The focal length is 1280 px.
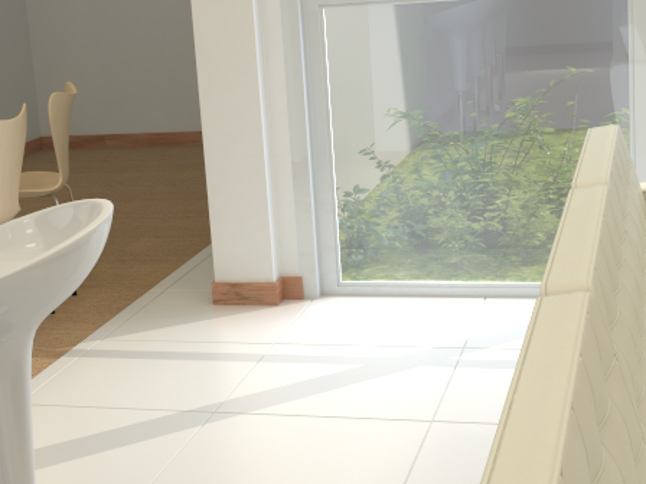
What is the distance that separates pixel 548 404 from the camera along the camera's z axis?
4.83 feet

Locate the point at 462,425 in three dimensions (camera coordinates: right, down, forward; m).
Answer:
(0.41, 0.55, 3.87)

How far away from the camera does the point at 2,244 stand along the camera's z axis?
2.47 m

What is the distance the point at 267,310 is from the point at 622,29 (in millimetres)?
1741

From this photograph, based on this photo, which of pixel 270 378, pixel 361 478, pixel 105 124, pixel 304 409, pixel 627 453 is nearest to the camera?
pixel 627 453

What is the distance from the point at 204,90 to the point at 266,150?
0.35 meters

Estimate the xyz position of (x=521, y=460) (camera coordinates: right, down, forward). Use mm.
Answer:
(202, 224, 1330)

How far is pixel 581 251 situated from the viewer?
2125mm

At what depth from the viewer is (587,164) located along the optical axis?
2878 millimetres

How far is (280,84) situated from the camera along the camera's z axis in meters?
5.11

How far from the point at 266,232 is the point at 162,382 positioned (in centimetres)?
100

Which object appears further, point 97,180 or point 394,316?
point 97,180

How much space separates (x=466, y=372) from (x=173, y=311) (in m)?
1.43

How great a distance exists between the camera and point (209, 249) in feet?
20.5

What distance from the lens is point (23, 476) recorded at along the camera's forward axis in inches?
92.5

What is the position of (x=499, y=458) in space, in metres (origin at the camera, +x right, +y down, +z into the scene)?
(0.18, 0.22, 1.35)

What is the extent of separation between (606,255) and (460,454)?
1.55 m

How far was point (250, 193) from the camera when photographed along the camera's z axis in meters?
5.15

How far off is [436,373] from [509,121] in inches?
46.4

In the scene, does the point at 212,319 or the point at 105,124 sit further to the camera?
the point at 105,124

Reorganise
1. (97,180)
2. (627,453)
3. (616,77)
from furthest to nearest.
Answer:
(97,180) > (616,77) > (627,453)

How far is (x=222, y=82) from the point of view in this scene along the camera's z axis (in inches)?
199

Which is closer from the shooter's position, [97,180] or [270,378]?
[270,378]
